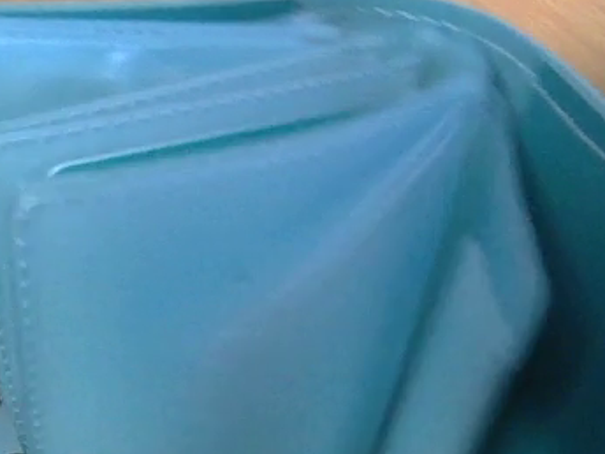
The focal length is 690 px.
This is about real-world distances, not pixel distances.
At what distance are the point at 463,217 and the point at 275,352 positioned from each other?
0.100ft

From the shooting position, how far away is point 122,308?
0.078 meters

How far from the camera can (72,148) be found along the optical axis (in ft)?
0.237

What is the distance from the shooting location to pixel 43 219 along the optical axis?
0.233 ft

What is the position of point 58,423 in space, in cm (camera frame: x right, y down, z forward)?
(-3.0, 2.4, 8.3)

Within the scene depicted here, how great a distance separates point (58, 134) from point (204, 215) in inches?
0.71

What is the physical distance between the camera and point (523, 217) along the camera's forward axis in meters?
0.090

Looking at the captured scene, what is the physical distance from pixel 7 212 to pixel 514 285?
61mm

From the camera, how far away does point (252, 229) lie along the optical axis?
82 millimetres

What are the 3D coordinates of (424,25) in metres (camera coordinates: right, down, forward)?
(0.016, -0.026, 0.091)

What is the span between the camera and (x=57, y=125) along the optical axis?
0.071m

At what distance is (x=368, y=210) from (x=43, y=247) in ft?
0.128

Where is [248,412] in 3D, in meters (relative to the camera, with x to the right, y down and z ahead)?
(-0.007, 0.026, 0.095)

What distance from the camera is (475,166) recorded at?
9.2 cm

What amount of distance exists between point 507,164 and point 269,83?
3.4cm

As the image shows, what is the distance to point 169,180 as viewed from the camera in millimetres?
75

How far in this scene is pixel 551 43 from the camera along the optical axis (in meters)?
0.367
